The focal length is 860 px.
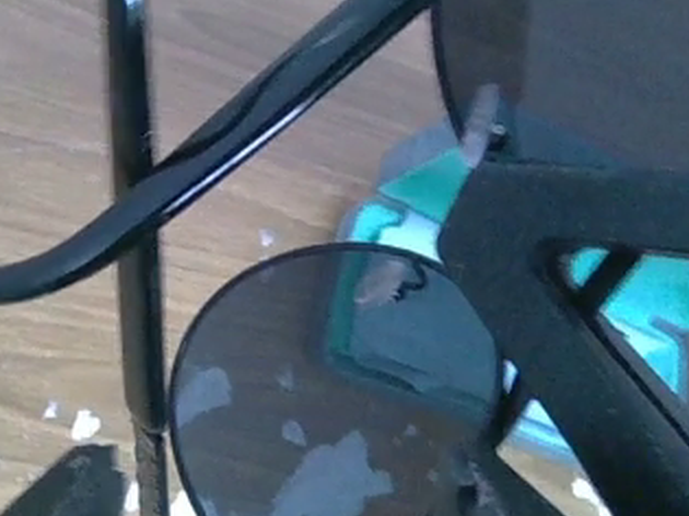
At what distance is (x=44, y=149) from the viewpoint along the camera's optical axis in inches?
10.99

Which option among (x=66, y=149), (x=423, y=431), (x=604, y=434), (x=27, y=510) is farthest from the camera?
(x=66, y=149)

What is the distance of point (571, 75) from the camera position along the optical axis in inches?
4.77

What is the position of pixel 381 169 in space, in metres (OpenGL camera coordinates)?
(0.014, 0.036, -0.343)

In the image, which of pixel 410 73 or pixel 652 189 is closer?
pixel 652 189

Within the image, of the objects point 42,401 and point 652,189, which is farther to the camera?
point 42,401

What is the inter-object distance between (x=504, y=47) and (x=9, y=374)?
0.195 meters

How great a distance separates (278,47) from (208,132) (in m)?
0.260

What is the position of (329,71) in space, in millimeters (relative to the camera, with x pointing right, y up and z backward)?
(-2, 18, -84)

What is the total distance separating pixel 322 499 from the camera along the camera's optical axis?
0.127m

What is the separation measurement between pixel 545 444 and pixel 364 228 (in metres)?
0.110

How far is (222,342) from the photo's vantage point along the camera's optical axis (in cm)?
12.5

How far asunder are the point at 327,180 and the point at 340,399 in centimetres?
20.9

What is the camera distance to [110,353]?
27.5 centimetres

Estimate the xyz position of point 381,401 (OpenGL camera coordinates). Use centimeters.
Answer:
(0.5, -2.0, -12.6)

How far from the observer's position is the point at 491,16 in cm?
12.3

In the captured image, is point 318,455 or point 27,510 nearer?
point 27,510

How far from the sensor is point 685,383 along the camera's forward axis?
37.1 centimetres

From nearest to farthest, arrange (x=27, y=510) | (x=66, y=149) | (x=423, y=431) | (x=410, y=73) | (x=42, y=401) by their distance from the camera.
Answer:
(x=27, y=510) < (x=423, y=431) < (x=42, y=401) < (x=66, y=149) < (x=410, y=73)

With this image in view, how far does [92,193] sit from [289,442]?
18.2 centimetres

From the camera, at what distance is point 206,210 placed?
30.2 cm

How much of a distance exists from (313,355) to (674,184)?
5.4cm

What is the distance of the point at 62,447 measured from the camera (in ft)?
0.855
